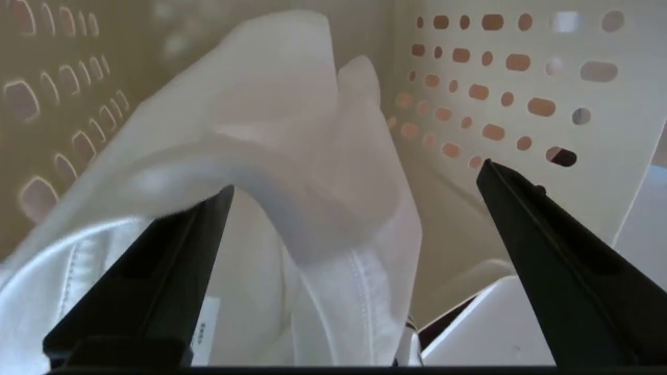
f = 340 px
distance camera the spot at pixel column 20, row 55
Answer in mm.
147 millimeters.
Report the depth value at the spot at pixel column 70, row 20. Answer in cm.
19.8 centimeters.
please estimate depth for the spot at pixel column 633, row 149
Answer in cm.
24.7 centimeters.
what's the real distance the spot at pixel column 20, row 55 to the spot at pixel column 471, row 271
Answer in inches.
12.0 inches.
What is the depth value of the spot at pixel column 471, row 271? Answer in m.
0.269 meters.
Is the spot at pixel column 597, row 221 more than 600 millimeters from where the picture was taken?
No.
